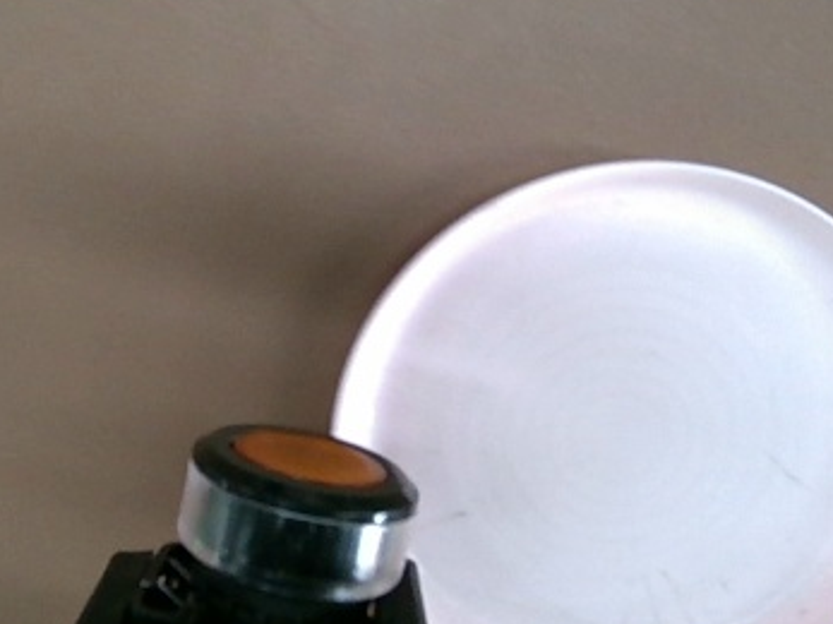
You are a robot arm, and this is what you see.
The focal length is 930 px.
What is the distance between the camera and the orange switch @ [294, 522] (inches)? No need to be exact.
5 in from the camera.
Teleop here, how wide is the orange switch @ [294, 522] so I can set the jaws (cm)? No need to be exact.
Looks like 3 cm.
